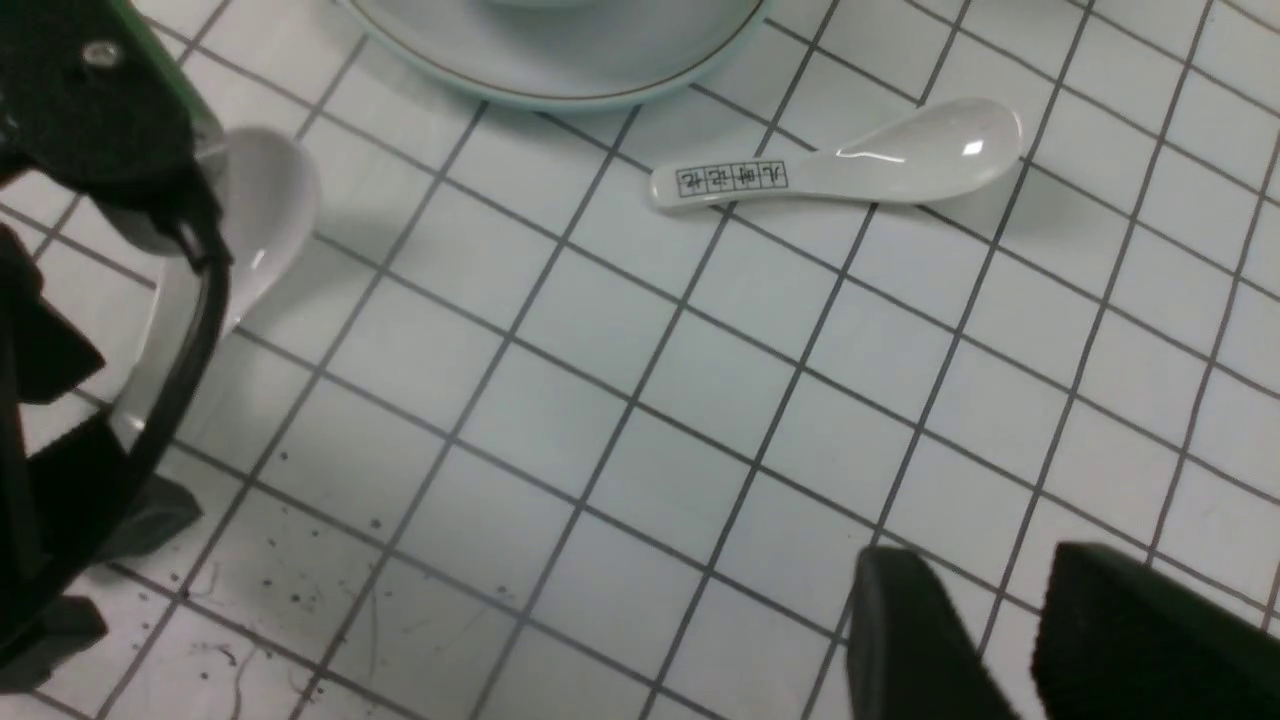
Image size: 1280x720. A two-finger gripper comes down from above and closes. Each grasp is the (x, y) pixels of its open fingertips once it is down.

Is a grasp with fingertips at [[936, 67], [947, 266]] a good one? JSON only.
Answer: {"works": true}

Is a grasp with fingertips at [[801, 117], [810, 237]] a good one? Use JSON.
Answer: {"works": true}

